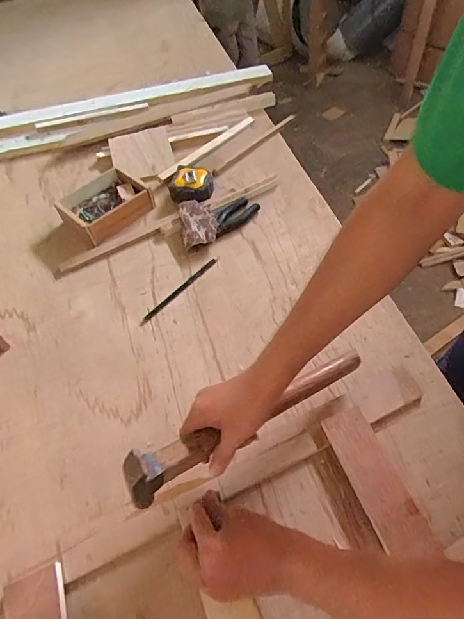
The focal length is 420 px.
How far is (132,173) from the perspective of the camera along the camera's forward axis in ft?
2.913

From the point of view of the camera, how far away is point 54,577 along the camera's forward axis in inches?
18.62

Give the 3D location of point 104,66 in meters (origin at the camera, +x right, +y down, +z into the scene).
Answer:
(-0.397, -0.765, 1.324)

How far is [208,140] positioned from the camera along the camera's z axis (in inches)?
35.15

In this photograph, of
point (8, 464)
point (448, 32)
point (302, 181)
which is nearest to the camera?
point (8, 464)

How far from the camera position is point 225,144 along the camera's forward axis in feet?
2.934

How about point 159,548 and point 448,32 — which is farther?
point 448,32

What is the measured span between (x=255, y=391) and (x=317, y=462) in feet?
0.564

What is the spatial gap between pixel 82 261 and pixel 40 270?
7.9 centimetres

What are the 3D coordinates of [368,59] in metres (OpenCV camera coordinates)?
(0.824, -1.509, 2.420)

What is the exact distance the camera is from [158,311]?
672 mm

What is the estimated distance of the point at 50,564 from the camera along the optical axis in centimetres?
48.0

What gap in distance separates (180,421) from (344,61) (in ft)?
8.349

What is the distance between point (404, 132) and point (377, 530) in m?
2.065

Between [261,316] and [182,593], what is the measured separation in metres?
0.360

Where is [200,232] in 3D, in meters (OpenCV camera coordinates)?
(-0.054, -0.136, 0.737)

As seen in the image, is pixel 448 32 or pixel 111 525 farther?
pixel 448 32

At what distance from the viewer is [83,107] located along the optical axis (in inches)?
38.53

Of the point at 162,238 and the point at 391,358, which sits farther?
the point at 162,238

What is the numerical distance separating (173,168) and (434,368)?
60.2 cm

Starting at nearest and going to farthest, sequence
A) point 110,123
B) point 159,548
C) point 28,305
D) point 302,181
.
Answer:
point 159,548
point 28,305
point 302,181
point 110,123

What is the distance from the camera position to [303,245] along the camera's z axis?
2.432ft

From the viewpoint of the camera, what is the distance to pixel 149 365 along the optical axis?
0.627 meters
